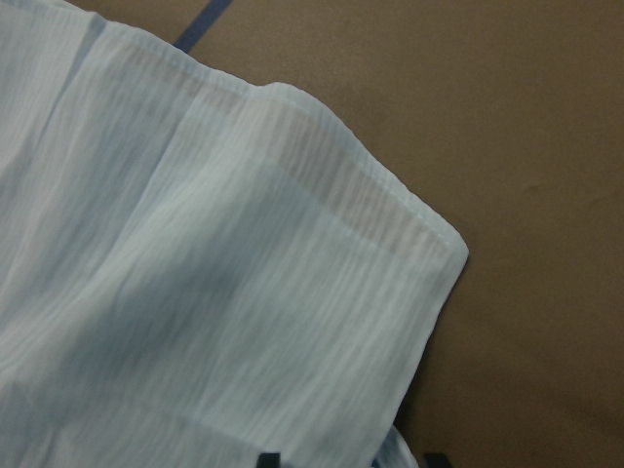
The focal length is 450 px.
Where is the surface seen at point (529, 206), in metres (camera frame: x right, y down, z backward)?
(0.079, -0.010, -0.165)

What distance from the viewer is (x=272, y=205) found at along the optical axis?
187 millimetres

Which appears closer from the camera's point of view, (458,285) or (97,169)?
(458,285)

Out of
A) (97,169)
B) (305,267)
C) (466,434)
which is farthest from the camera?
(97,169)

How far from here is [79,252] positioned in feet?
0.645

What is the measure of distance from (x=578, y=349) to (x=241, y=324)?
0.396 ft

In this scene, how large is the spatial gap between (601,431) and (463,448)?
0.145 feet

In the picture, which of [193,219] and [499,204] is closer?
[499,204]

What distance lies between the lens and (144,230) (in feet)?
0.634

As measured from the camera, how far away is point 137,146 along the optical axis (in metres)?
0.204

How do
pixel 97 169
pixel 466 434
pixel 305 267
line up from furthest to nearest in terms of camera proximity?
pixel 97 169 → pixel 305 267 → pixel 466 434

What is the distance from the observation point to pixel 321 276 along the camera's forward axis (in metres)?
0.176

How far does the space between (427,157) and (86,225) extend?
0.490 feet

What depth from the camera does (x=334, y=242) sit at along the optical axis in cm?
17.8

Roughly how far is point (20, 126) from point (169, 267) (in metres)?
0.113

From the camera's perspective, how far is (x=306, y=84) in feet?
0.644

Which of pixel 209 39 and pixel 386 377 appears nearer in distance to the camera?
pixel 386 377

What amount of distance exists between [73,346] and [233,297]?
0.067 metres

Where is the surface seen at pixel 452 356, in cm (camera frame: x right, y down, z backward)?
(5.0, 4.4, -16.1)

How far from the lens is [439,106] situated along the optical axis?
0.591 feet

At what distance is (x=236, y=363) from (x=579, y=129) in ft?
0.511

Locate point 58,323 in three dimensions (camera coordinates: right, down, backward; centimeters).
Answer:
(-10.5, 3.7, -18.6)

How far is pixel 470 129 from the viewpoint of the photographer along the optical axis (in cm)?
17.5
